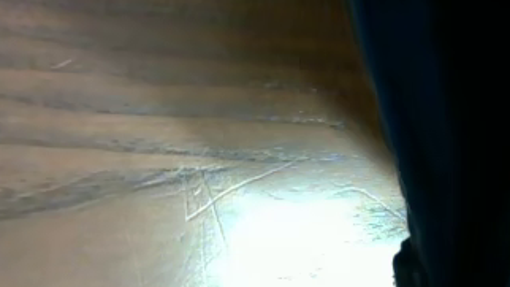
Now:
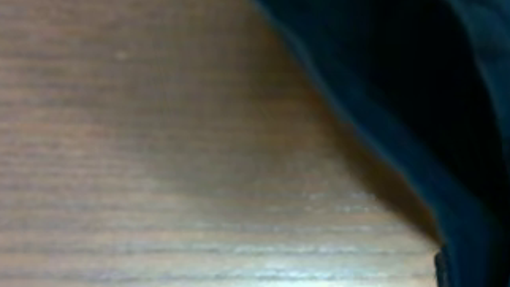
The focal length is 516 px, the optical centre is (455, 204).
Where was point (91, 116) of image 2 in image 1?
out of view
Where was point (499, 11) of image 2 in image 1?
out of view
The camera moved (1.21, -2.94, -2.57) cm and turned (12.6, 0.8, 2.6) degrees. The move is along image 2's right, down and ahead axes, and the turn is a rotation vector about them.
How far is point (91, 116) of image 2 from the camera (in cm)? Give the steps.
In image 1: out of view, so can't triangulate
Depth ≈ 14.9 cm
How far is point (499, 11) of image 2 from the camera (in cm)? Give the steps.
In image 1: out of view, so can't triangulate
Depth ≈ 17.1 cm
